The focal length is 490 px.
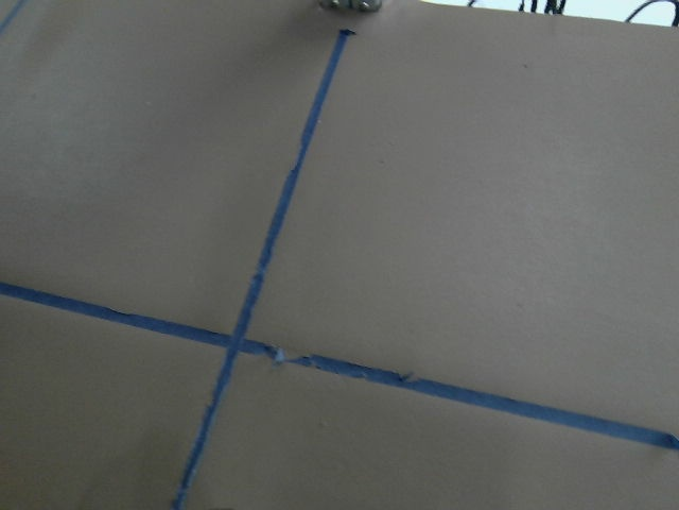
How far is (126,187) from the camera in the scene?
1.449 feet

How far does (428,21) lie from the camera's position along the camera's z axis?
0.509 m

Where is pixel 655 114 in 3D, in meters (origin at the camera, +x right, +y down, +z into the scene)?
(0.280, -0.124, 0.435)

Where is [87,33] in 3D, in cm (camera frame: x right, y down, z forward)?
(-28.0, -24.3, 54.1)

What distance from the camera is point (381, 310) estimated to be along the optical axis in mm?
372

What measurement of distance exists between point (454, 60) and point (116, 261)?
1.199 feet

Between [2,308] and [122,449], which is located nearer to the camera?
[122,449]

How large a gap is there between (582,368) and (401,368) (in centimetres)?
12.6

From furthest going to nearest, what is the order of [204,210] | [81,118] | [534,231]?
1. [81,118]
2. [204,210]
3. [534,231]

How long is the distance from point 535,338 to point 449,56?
28.9 cm

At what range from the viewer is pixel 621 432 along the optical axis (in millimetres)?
322

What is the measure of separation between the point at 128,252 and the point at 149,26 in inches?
11.10

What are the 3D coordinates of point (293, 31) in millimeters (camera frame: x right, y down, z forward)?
(-50, -234, 517)

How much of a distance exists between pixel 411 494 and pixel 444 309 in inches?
5.07

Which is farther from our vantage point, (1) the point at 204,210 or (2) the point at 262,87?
(2) the point at 262,87

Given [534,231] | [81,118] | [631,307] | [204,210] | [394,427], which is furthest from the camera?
[81,118]

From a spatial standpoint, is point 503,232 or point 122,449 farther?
point 503,232

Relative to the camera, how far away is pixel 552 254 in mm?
383

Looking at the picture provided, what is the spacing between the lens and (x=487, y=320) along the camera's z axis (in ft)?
1.191

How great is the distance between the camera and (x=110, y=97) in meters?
0.494

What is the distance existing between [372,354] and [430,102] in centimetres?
24.6

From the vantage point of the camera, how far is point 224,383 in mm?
356

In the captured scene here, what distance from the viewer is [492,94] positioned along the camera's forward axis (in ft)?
1.506
